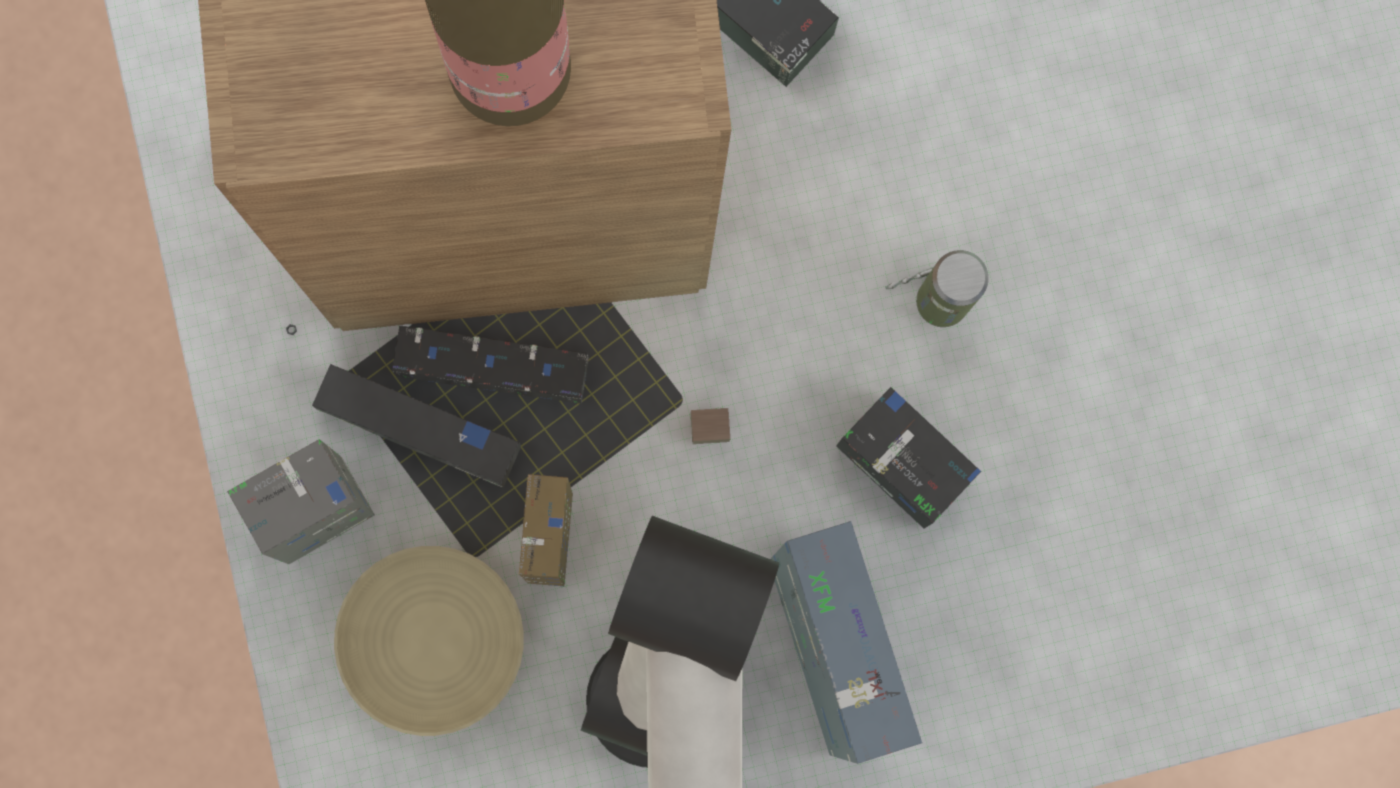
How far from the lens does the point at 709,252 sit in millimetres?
2057

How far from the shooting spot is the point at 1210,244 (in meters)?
2.26

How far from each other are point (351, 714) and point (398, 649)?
77 mm

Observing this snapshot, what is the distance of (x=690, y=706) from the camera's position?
175.3 cm

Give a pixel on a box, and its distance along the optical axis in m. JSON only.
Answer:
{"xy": [908, 458], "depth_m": 2.152}

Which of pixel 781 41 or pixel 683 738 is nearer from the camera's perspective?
pixel 683 738

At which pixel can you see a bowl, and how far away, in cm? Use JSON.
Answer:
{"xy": [428, 640], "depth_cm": 218.3}

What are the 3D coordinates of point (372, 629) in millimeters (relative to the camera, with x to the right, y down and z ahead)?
(-316, 227, 2177)

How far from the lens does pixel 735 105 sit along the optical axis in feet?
7.44

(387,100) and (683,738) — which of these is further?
(683,738)

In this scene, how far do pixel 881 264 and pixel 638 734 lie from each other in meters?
0.54

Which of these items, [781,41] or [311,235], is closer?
[311,235]

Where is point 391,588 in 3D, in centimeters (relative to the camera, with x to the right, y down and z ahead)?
(-29.8, 18.8, 218.0)

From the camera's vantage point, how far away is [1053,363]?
2.24 meters

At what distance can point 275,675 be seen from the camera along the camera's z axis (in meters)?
2.18

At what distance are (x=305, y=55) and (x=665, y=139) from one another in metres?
0.26

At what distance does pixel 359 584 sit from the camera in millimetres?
2152

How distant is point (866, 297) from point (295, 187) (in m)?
0.77

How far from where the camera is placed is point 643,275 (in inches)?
83.20
